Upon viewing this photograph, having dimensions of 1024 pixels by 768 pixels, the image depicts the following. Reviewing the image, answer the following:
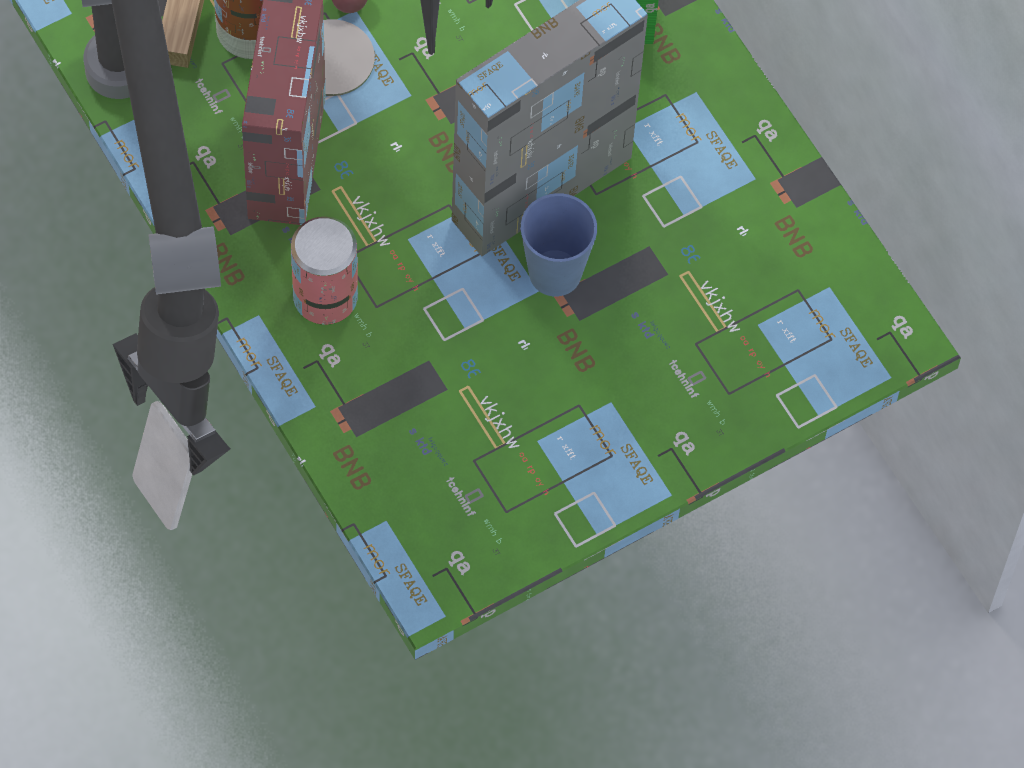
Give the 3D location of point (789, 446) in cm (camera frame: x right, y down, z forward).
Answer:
(28.1, 6.3, 424.3)

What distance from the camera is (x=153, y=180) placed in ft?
12.380

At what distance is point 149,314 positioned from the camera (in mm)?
3822

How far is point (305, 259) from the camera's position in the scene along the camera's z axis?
4180 mm

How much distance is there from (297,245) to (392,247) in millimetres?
166

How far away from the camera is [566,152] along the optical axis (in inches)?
167.24

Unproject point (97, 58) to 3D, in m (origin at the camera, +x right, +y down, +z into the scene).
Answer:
(-0.432, -0.339, 4.369)

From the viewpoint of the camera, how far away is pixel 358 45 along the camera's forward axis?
4419 millimetres

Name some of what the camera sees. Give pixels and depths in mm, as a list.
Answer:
- phone [163,465]: 4006 mm
- can [324,270]: 4176 mm

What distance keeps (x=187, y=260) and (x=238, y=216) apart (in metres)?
0.589

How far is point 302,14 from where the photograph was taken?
420.2 centimetres

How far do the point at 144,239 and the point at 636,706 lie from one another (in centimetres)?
87.9

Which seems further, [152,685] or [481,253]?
[152,685]

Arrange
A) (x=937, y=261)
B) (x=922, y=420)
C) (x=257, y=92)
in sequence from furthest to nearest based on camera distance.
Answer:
1. (x=922, y=420)
2. (x=937, y=261)
3. (x=257, y=92)

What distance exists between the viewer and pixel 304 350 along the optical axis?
14.020ft

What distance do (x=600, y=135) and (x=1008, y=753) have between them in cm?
117.6

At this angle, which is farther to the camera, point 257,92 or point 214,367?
point 214,367

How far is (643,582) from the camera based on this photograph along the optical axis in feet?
16.888
